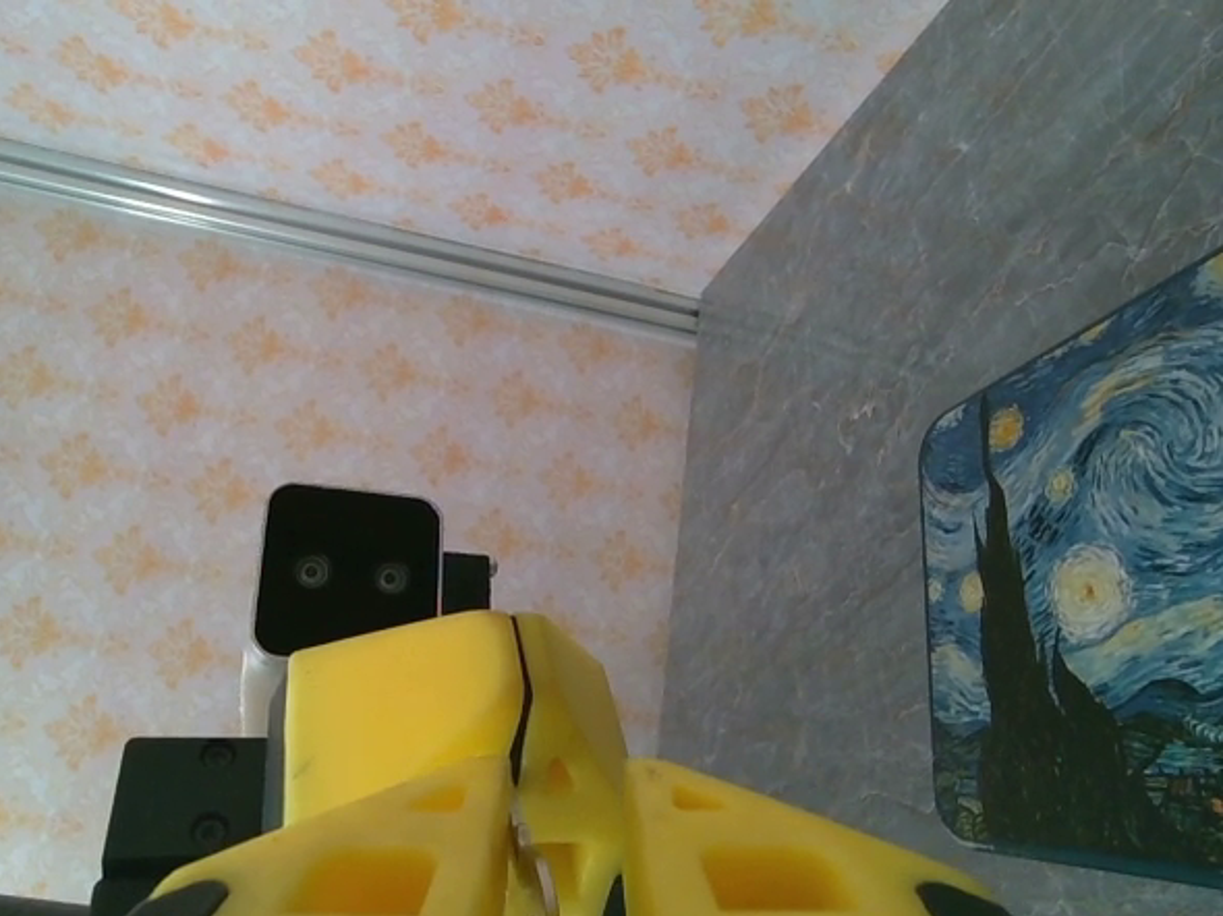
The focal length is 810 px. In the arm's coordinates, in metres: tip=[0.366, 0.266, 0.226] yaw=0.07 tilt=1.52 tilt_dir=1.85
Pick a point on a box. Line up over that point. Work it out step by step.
Box: pixel (1078, 622)
Going straight down, the gripper lands: right of the image
Gap right in the image ≈ -0.025 m
Gap up in the image ≈ 0.080 m
Image right, in the arm's axes = (cos(yaw), sin(yaw)) = (cos(0.07), sin(0.07)) = (0.998, 0.070)
Image up, in the arm's axes = (-sin(yaw), cos(yaw)) = (-0.070, 0.998)
Move = gap right × image right + gap up × image up = -0.025 × (0.998, 0.070) + 0.080 × (-0.070, 0.998) = (-0.031, 0.078) m
New position = tip + move = (0.366, 0.266) + (-0.031, 0.078) = (0.335, 0.344) m
Length of the move = √((-0.031)² + 0.078²) = 0.084 m
Lined up to begin with (within 0.02 m)? 0.084 ≥ 0.02, so no
